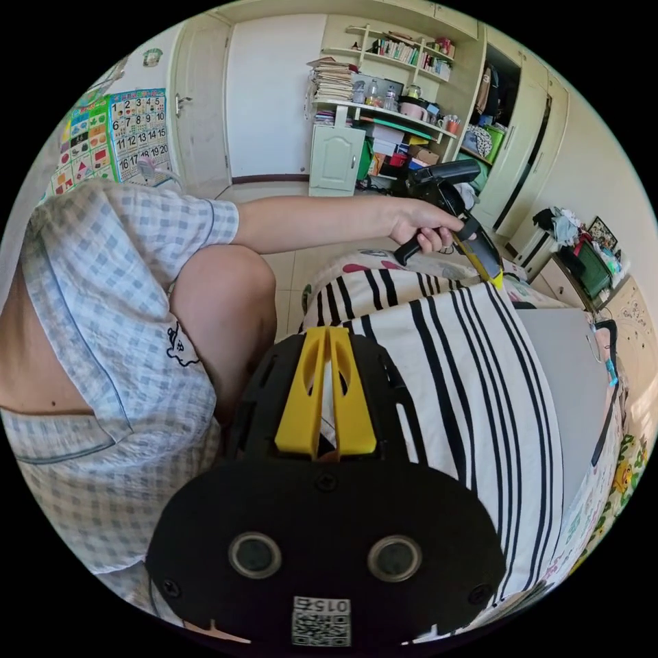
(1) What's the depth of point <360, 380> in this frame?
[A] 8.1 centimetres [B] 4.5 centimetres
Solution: A
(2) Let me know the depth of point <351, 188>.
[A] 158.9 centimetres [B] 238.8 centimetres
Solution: A
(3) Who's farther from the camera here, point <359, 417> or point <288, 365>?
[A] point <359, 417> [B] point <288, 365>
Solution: B
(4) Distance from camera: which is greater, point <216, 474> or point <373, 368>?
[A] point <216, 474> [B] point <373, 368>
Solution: B
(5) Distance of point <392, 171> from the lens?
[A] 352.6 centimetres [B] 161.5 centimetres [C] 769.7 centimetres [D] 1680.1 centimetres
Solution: B
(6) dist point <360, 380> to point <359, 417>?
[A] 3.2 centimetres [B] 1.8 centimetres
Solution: B
